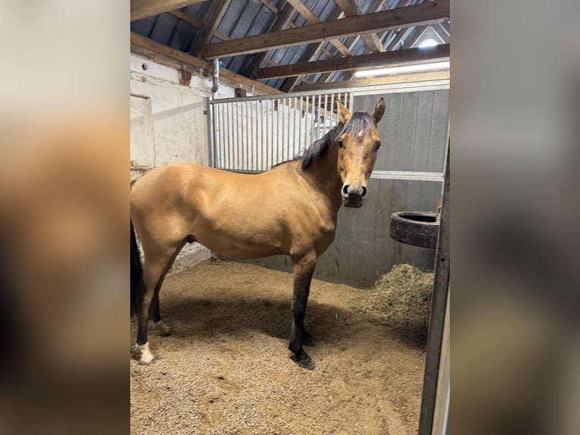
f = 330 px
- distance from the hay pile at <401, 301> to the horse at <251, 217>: 4.6 ft
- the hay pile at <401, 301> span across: 2.0 ft
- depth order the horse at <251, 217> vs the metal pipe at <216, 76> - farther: the metal pipe
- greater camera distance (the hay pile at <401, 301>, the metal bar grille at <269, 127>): the metal bar grille
